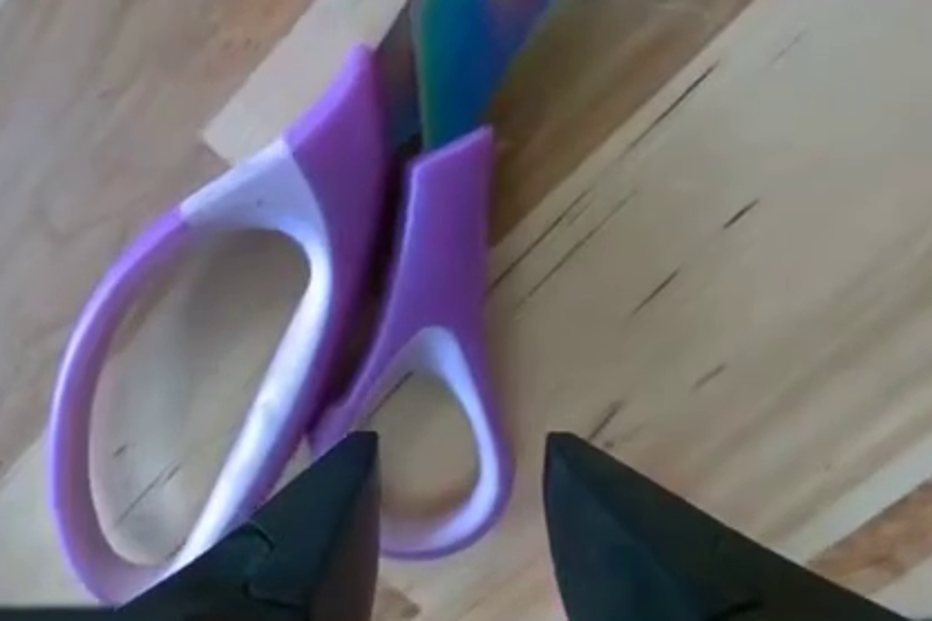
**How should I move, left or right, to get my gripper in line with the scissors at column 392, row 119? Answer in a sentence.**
To grasp the scissors at column 392, row 119, the jaws have to slide left.

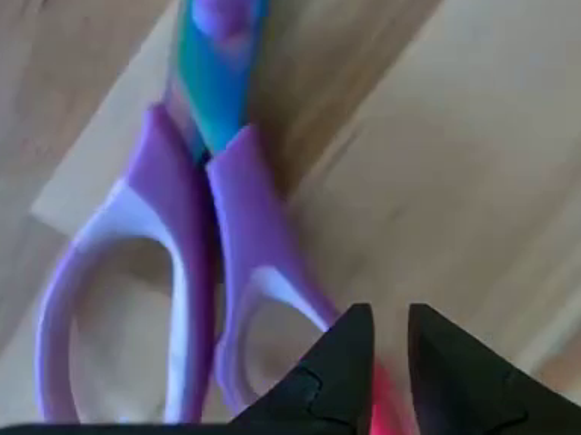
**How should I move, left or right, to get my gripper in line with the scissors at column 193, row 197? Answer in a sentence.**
To grasp the scissors at column 193, row 197, the jaws have to slide left.

